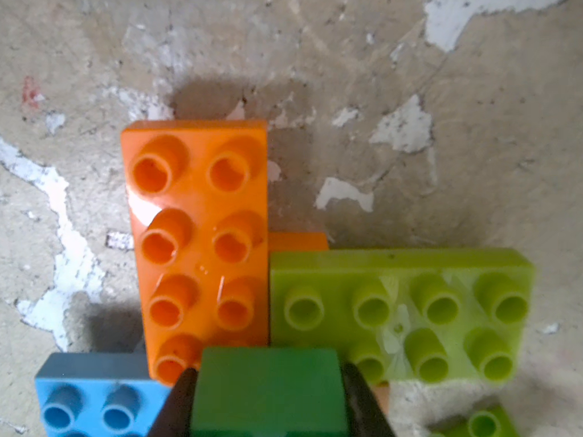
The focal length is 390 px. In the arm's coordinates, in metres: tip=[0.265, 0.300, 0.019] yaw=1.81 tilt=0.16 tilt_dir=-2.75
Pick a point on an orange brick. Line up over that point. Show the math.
Orange brick: at (201, 244)
Where the gripper would land: (266, 389)
Error right in the image ≈ -0.015 m
Error up in the image ≈ 0.035 m
Image right, in the arm's axes = (cos(yaw), sin(yaw)) = (cos(1.81), sin(1.81)) = (-0.237, 0.972)
Image up, in the arm's axes = (-sin(yaw), cos(yaw)) = (-0.972, -0.237)
Move = error right * image right + error up * image up = -0.015 * (-0.237, 0.972) + 0.035 * (-0.972, -0.237) = (-0.030, -0.023) m
Goal = tip + move = (0.265, 0.300) + (-0.030, -0.023) = (0.235, 0.277) m
Distance to move = sqrt((-0.030)^2 + (-0.023)^2) = 0.038 m
Lined up to begin with (within 0.02 m)? 0.038 >= 0.02, so no
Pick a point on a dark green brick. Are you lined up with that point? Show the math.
Dark green brick: at (269, 421)
Where the gripper would land: (266, 389)
Error right in the image ≈ 0.001 m
Error up in the image ≈ 0.008 m (measured in the arm's xy plane; from this camera angle, the point appears below the landing spot)
Image right, in the arm's axes = (cos(yaw), sin(yaw)) = (cos(1.81), sin(1.81)) = (-0.237, 0.972)
Image up, in the arm's axes = (-sin(yaw), cos(yaw)) = (-0.972, -0.237)
Move = error right * image right + error up * image up = 0.001 * (-0.237, 0.972) + 0.008 * (-0.972, -0.237) = (-0.008, -0.001) m
Goal = tip + move = (0.265, 0.300) + (-0.008, -0.001) = (0.257, 0.299) m
Distance to move = sqrt((-0.008)^2 + (-0.001)^2) = 0.008 m
Lined up (within 0.02 m)? 0.008 < 0.02, so yes
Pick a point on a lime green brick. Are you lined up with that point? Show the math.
Lime green brick: at (400, 309)
Where the gripper would land: (266, 389)
Error right in the image ≈ 0.031 m
Error up in the image ≈ 0.019 m
Image right, in the arm's axes = (cos(yaw), sin(yaw)) = (cos(1.81), sin(1.81)) = (-0.237, 0.972)
Image up, in the arm's axes = (-sin(yaw), cos(yaw)) = (-0.972, -0.237)
Move = error right * image right + error up * image up = 0.031 * (-0.237, 0.972) + 0.019 * (-0.972, -0.237) = (-0.026, 0.026) m
Goal = tip + move = (0.265, 0.300) + (-0.026, 0.026) = (0.239, 0.326) m
Distance to move = sqrt((-0.026)^2 + 0.026^2) = 0.037 m
Lined up (within 0.02 m)? 0.037 >= 0.02, so no
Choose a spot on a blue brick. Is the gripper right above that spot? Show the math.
Blue brick: at (93, 415)
Where the gripper would land: (266, 389)
Error right in the image ≈ -0.048 m
Error up in the image ≈ -0.016 m
Image right, in the arm's axes = (cos(yaw), sin(yaw)) = (cos(1.81), sin(1.81)) = (-0.237, 0.972)
Image up, in the arm's axes = (-sin(yaw), cos(yaw)) = (-0.972, -0.237)
Move = error right * image right + error up * image up = -0.048 * (-0.237, 0.972) + (-0.016) * (-0.972, -0.237) = (0.027, -0.043) m
Goal = tip + move = (0.265, 0.300) + (0.027, -0.043) = (0.292, 0.257) m
Distance to move = sqrt(0.027^2 + (-0.043)^2) = 0.051 m
Lined up (within 0.02 m)? 0.051 >= 0.02, so no
